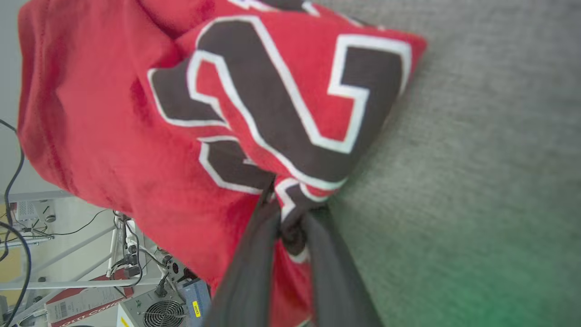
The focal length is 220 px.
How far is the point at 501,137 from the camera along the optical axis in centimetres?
5.2

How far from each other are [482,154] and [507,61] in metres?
0.022

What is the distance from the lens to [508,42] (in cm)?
4.8

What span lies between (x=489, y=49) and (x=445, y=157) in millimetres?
28

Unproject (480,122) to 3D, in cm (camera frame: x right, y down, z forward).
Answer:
(4.8, -0.9, 5.4)

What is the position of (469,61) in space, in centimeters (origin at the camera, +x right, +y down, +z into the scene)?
(4.5, -2.5, 5.3)

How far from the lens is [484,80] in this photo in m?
0.052

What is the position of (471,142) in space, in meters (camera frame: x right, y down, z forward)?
(0.047, -0.005, 0.056)

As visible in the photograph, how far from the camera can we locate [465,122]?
0.056m

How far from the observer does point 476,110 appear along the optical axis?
5.4cm

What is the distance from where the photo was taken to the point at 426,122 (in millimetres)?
61

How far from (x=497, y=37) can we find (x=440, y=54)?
0.012 meters

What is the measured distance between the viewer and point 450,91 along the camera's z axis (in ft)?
0.186

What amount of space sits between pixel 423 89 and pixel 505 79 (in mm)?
18

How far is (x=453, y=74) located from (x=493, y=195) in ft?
0.106

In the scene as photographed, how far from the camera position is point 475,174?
5.6 centimetres

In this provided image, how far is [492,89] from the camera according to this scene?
0.052 metres

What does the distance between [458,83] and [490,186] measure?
2.7 centimetres
